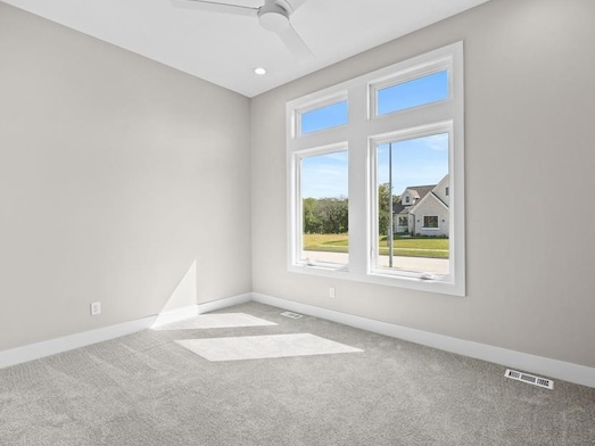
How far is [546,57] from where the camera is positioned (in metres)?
2.46

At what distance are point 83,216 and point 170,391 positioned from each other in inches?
74.4

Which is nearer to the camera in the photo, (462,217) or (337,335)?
(462,217)

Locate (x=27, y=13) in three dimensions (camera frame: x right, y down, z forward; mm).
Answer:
(-2267, -1767, 2928)

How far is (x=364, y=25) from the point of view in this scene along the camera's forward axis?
307 centimetres

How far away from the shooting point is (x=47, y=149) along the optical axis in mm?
3017

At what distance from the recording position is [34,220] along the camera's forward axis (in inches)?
116

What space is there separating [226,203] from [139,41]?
6.55ft

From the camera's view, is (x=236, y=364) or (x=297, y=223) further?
(x=297, y=223)

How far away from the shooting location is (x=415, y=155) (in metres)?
3.33

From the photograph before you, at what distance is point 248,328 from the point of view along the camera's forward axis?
3.63 metres

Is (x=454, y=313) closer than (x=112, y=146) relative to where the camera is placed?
Yes

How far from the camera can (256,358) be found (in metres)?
2.87

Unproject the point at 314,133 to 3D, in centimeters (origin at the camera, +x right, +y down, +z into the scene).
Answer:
(22, -108, 406)

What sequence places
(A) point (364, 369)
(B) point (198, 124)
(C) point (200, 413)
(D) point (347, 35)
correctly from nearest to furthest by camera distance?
(C) point (200, 413), (A) point (364, 369), (D) point (347, 35), (B) point (198, 124)

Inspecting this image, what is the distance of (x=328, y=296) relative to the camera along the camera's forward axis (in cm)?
390

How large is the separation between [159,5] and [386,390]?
11.4ft

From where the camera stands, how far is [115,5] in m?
2.84

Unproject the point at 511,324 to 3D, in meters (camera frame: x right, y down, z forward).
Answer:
(1.72, 0.82, 2.61)

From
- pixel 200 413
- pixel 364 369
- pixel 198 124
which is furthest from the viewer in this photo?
pixel 198 124

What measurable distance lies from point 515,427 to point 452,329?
110 centimetres

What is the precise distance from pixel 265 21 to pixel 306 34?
0.95 metres

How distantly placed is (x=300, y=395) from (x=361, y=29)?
3.16 metres
